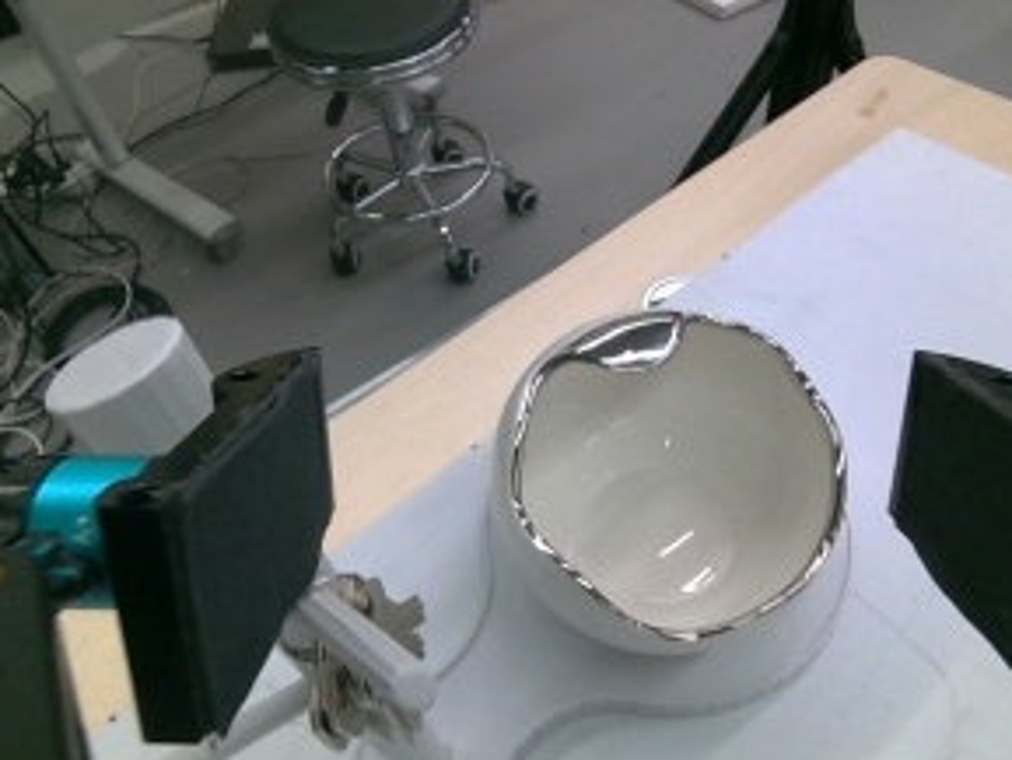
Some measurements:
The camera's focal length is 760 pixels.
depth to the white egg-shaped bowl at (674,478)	35 cm
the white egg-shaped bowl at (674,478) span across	13 cm
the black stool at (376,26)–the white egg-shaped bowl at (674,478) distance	96 cm
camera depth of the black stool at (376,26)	109 cm
